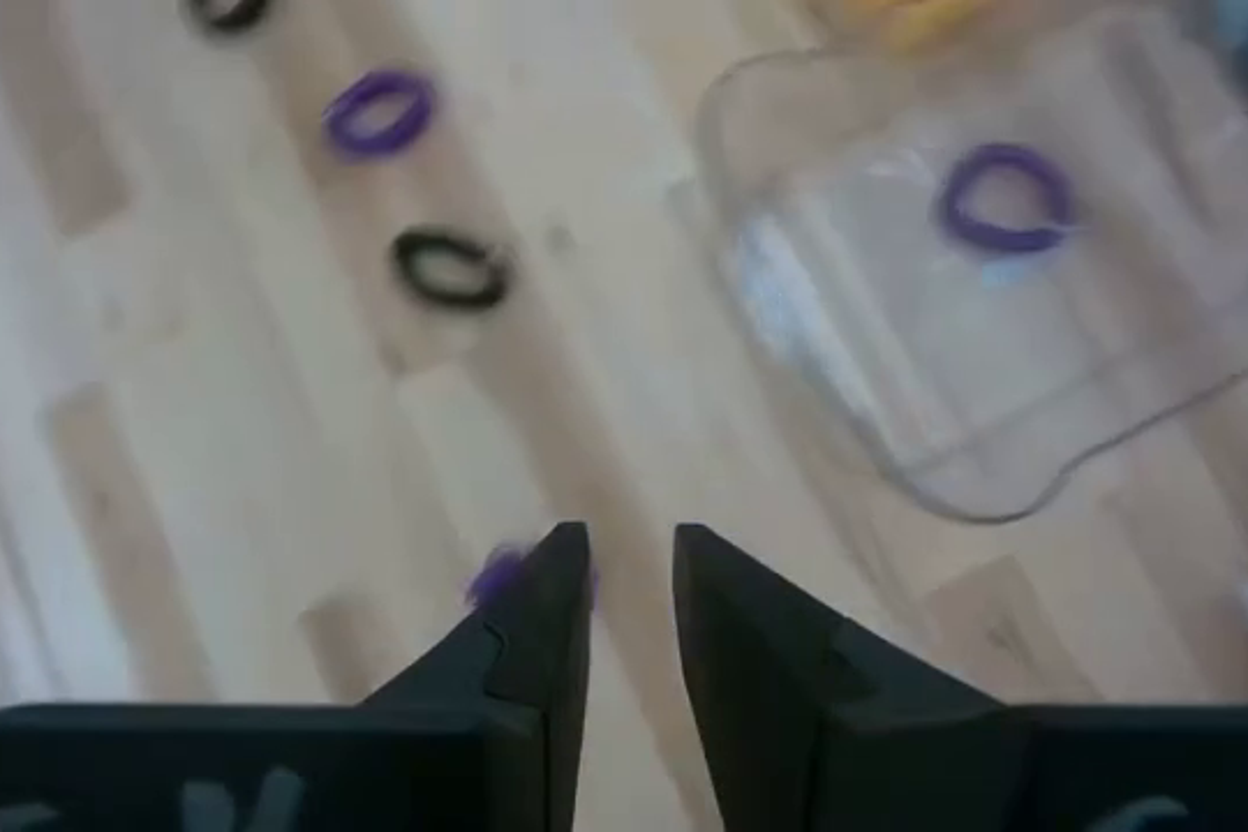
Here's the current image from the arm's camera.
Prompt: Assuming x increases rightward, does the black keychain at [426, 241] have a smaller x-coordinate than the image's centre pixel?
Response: Yes

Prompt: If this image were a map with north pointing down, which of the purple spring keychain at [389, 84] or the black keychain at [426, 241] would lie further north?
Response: The black keychain

